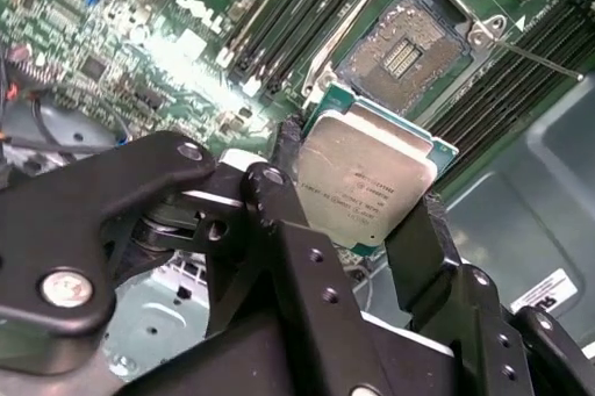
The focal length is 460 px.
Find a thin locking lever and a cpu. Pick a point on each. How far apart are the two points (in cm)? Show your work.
Thin locking lever: at (535, 55), depth ≈ 25.8 cm
Cpu: at (366, 178), depth ≈ 14.5 cm
Difference across the image ≈ 13.1 cm
Depth difference = 25.8 − 14.5 = 11.3 cm
Total distance = √(difference across the image² + depth difference²) = √(13.1² + 11.3²) = 17.3 cm
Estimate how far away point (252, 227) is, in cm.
10.1
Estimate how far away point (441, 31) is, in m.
0.25
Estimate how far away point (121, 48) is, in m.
0.25
